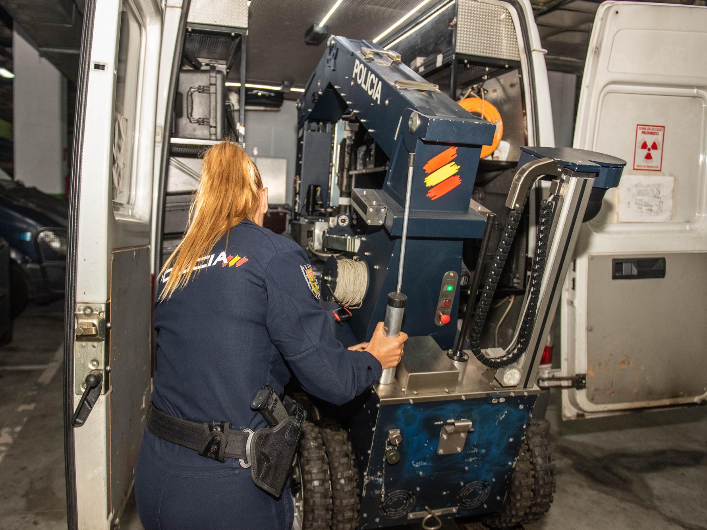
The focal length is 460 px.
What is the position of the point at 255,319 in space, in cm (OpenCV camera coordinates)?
(-32, 18, 149)

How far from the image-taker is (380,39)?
4231mm

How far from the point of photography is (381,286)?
6.93 feet

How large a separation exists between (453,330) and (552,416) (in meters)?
2.92

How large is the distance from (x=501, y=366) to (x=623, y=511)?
2.04 m

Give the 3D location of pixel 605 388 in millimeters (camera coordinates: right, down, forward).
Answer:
(1592, 783, 2970)

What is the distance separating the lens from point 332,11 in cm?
361

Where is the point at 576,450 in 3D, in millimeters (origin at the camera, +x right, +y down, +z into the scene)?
(1866, 1555, 3941)

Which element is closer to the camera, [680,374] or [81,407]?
[81,407]

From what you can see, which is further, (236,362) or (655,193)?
(655,193)

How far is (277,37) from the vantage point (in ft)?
13.9

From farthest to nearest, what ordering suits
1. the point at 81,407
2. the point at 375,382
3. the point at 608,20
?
the point at 608,20
the point at 375,382
the point at 81,407

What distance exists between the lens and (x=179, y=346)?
5.00 feet

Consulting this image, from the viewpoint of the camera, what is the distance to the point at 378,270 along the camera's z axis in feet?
7.15

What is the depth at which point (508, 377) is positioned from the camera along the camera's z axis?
2.01 m

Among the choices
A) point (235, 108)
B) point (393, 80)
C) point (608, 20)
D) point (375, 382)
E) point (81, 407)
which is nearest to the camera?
point (81, 407)

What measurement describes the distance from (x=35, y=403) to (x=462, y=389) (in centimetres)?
419

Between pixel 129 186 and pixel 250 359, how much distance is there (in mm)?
1160

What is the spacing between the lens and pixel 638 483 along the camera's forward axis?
3.52 m

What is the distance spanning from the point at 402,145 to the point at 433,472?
1.49 meters

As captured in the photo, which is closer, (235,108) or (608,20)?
(608,20)

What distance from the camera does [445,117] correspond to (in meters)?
1.91

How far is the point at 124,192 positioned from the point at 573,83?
930 cm
